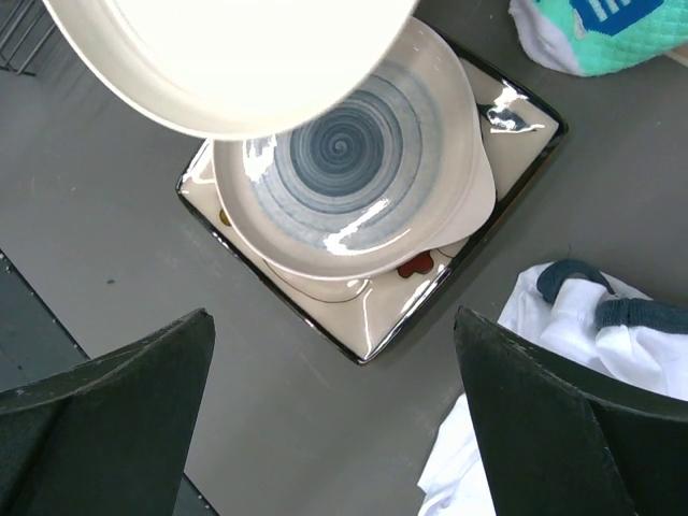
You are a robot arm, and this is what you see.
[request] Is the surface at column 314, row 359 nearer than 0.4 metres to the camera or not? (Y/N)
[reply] Y
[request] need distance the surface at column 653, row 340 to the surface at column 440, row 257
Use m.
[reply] About 0.123 metres
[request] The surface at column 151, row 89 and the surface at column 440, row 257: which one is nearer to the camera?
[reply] The surface at column 151, row 89
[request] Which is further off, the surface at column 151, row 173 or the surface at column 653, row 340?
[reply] The surface at column 151, row 173
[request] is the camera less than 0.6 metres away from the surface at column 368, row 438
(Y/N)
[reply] Y
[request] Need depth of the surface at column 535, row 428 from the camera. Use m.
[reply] About 0.088 metres
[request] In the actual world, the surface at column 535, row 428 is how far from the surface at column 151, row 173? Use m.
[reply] About 0.366 metres
